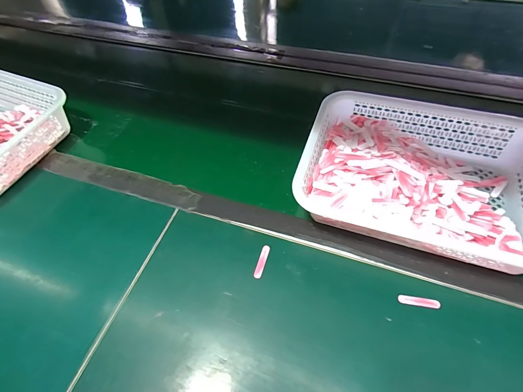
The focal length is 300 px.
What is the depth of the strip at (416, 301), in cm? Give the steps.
Edges: (397, 298), (441, 305)
Real size ≈ 5.9 cm
Size in pixels = √((441 - 397)² + (305 - 298)²) = 45 px
Depth = focal length × real size / size in pixels = 300 × 5.9 / 45 = 39.3 cm
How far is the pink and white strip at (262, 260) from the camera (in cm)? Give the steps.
Edges: (267, 245), (256, 279)
Real size ≈ 5.2 cm
Size in pixels = √((267 - 256)² + (279 - 245)²) = 36 px
Depth = focal length × real size / size in pixels = 300 × 5.2 / 36 = 43.3 cm
